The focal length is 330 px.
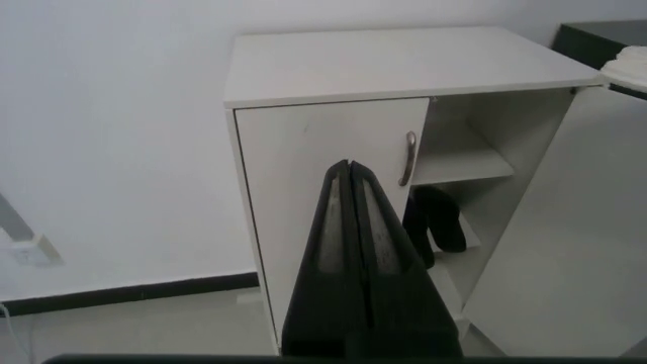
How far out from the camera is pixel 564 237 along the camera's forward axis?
646mm

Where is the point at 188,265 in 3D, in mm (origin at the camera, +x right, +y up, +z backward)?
(-448, -267, -1106)

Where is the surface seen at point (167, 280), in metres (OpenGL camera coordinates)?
(-0.534, -0.327, -1.136)

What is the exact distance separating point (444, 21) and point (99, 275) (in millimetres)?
1242

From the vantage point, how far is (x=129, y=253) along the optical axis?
103.2cm

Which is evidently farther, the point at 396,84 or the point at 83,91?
the point at 83,91

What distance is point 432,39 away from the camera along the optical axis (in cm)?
64.7

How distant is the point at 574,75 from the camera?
515 millimetres

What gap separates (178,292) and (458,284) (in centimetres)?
94.2

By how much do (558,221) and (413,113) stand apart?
40.7cm

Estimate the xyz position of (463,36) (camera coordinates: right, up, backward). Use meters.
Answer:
(0.286, 0.302, -0.670)

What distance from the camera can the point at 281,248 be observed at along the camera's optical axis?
628mm

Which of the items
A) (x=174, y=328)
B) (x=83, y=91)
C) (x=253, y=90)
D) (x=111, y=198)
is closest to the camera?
(x=253, y=90)

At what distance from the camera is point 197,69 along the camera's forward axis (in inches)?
28.34

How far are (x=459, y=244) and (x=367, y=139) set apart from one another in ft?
1.697

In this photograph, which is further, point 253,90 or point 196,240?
point 196,240

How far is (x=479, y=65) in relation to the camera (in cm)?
54.2

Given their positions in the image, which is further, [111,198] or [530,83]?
[111,198]

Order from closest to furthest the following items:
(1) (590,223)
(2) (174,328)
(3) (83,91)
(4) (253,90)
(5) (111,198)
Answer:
1. (4) (253,90)
2. (1) (590,223)
3. (3) (83,91)
4. (5) (111,198)
5. (2) (174,328)

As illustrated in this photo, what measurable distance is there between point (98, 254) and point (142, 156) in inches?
16.40

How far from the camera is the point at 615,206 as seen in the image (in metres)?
0.556

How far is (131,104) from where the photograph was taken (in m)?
0.745

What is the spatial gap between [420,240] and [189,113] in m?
0.650
